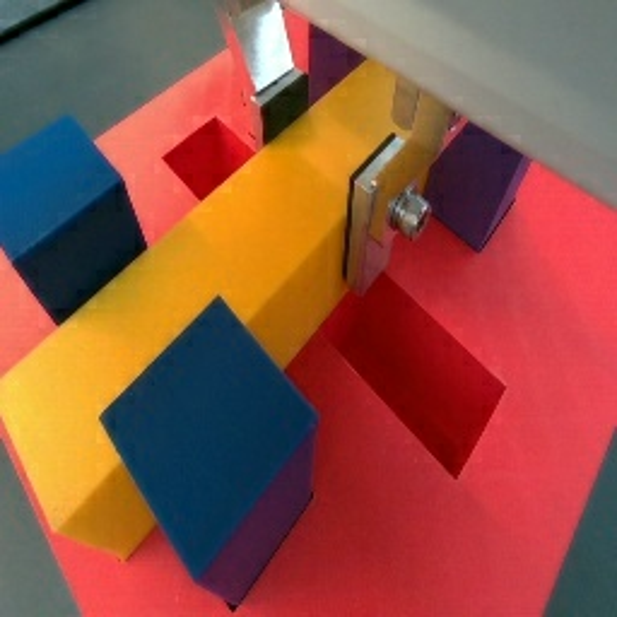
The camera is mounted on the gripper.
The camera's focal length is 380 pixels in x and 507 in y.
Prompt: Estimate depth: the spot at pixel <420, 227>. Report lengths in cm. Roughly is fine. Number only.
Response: 11

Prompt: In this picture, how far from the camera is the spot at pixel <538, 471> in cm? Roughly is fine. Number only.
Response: 12

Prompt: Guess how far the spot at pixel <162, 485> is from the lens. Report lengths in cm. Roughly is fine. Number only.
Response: 7

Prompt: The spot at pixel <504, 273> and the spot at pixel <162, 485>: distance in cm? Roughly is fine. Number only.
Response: 14

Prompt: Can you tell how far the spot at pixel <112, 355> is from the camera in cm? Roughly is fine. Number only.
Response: 10

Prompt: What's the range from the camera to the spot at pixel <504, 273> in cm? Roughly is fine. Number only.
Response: 15

